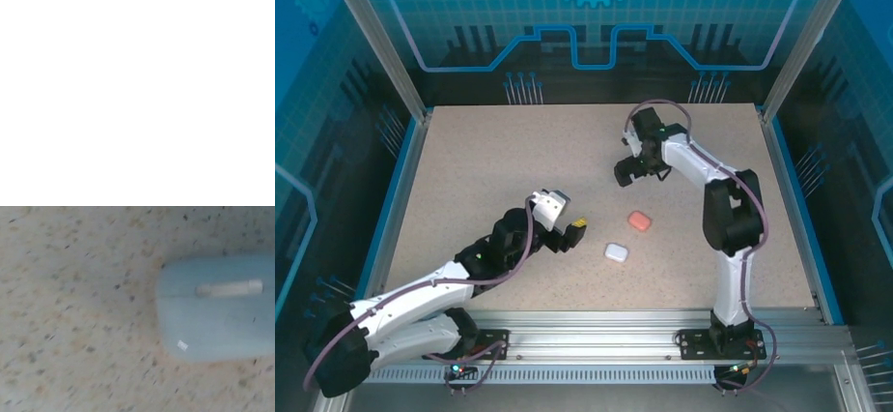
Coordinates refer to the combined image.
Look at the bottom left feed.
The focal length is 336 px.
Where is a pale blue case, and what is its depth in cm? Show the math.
Pixel: (226, 308)
Opposite edges: (224, 256), (231, 359)
Span in pixels = sqrt((231 - 224)^2 + (359 - 256)^2) = 103 px
Real span: about 4.5 cm
Distance from the camera = focal length * real span / span in pixels = 336 * 4.5 / 103 = 14.7 cm
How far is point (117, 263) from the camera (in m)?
0.154
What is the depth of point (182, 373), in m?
0.159
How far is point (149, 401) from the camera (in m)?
0.160
